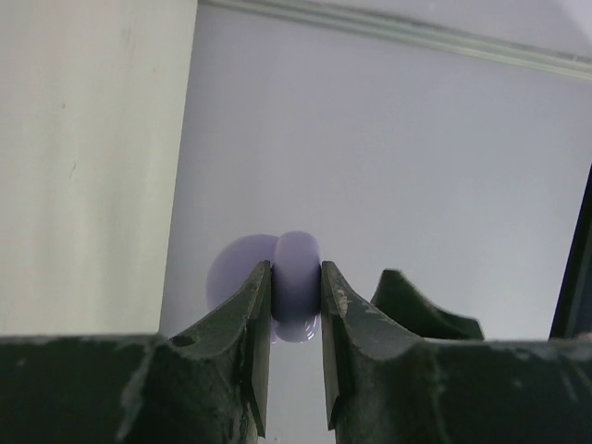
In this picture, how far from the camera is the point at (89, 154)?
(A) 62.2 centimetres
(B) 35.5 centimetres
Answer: B
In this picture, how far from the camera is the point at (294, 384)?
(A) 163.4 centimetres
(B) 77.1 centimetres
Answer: B
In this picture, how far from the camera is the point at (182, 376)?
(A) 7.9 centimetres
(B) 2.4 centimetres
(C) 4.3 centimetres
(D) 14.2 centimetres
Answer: C
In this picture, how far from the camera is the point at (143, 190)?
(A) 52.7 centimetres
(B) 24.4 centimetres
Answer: A
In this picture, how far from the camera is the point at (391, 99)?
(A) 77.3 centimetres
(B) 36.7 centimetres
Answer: A
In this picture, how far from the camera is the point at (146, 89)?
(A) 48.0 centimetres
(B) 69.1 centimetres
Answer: A
